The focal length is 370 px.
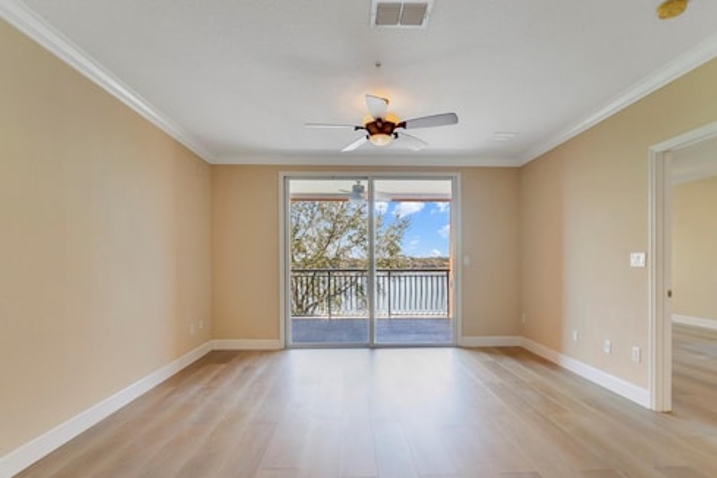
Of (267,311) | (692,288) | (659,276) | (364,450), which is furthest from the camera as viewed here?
(692,288)

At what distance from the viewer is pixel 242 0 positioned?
211 cm

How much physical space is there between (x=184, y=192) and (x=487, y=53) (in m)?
3.38

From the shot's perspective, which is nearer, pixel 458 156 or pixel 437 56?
pixel 437 56

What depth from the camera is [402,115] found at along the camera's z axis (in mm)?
3630

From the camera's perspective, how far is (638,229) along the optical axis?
3.03 meters

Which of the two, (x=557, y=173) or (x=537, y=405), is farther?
(x=557, y=173)

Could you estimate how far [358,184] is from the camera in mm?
5280

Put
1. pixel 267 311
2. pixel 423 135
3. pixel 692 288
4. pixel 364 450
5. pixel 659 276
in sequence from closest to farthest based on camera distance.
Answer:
pixel 364 450 < pixel 659 276 < pixel 423 135 < pixel 267 311 < pixel 692 288

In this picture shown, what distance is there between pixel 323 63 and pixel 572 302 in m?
3.42

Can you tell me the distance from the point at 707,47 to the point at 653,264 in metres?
1.50

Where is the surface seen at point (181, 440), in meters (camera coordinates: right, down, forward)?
(-1.16, 1.34, 2.42)

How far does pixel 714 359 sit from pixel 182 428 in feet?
18.2

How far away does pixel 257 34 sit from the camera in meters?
2.40

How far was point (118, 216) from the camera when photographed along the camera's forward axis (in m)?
3.09

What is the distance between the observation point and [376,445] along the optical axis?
2.30 meters

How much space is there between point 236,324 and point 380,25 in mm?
4068

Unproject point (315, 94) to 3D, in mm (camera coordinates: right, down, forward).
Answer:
(-342, -1181, 3204)

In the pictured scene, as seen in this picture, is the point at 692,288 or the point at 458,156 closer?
the point at 458,156

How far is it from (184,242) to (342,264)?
2.29 metres

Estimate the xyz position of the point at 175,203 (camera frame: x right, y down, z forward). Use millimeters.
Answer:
(-1932, -363, 4081)

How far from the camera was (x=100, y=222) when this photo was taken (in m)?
2.88

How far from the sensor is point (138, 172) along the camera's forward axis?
3.43 meters
